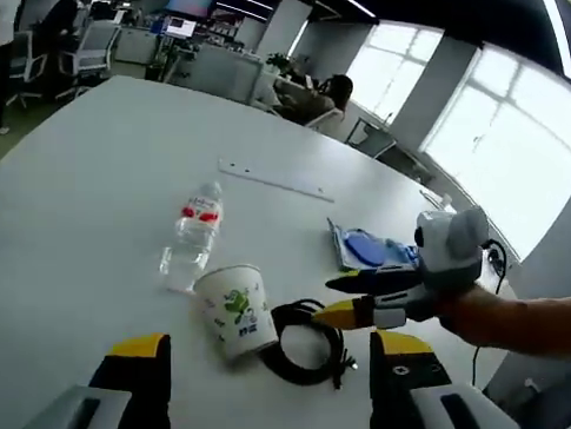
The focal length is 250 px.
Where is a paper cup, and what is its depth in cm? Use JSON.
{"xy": [234, 312], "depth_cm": 21.6}
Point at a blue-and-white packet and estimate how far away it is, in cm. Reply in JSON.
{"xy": [367, 249], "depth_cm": 48.7}
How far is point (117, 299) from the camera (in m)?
0.218
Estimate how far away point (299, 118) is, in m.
1.866
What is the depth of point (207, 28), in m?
4.443
